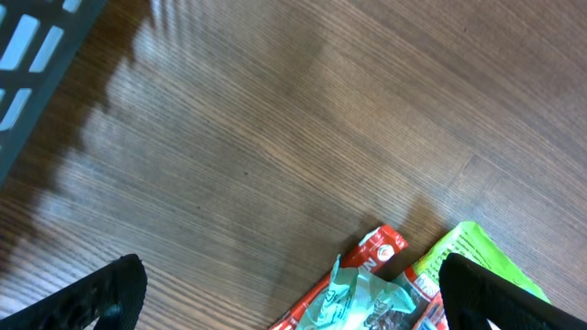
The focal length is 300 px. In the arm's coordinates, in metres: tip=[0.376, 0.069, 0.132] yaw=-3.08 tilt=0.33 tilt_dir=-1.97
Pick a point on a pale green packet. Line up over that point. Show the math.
Pale green packet: pixel (347, 307)
Spot straight below the gripper: (266, 178)
Gap right in the image ≈ 0.054 m
Gap up in the image ≈ -0.085 m
Image right, in the arm's axes = (cos(yaw), sin(yaw)) = (cos(-3.08), sin(-3.08)) = (-0.998, -0.062)
Image up, in the arm's axes = (-sin(yaw), cos(yaw)) = (0.062, -0.998)
Move = gap right * image right + gap up * image up = 0.054 * (-0.998, -0.062) + (-0.085) * (0.062, -0.998) = (-0.059, 0.081) m
Goal = tip + move = (0.376, 0.069) + (-0.059, 0.081) = (0.317, 0.150) m
Distance to move = sqrt((-0.059)^2 + 0.081^2) = 0.100 m
Lined up before moving (within 0.02 m)? 0.100 >= 0.02, so no
